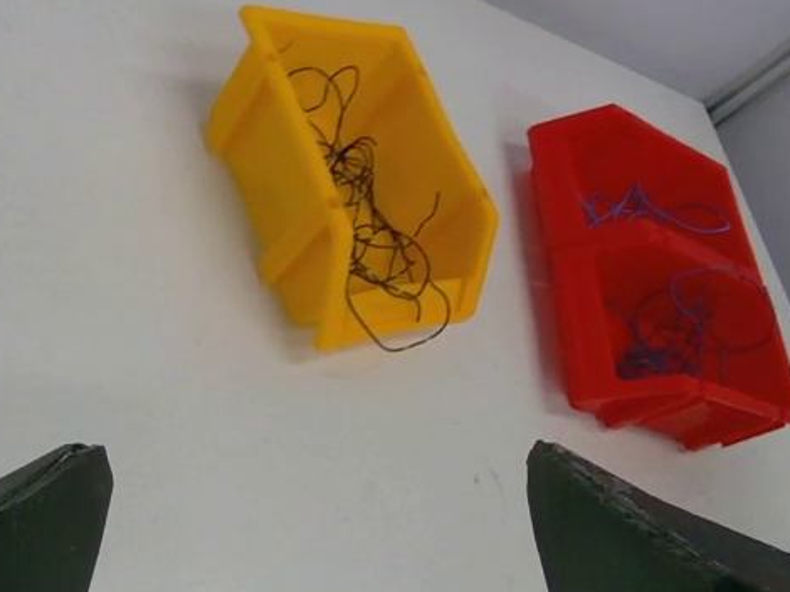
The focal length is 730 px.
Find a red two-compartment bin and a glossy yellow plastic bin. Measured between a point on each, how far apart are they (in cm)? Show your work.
Red two-compartment bin: pixel (671, 338), depth ≈ 55.8 cm
Glossy yellow plastic bin: pixel (434, 202), depth ≈ 43.3 cm
Difference in the image plane ≈ 21.5 cm
Depth difference = 55.8 - 43.3 = 12.5 cm
Straight-line distance = √(difference in the image plane² + depth difference²) = √(21.5² + 12.5²) = 24.9 cm
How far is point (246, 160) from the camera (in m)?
0.41
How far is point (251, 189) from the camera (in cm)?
41.3
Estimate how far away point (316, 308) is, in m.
0.38
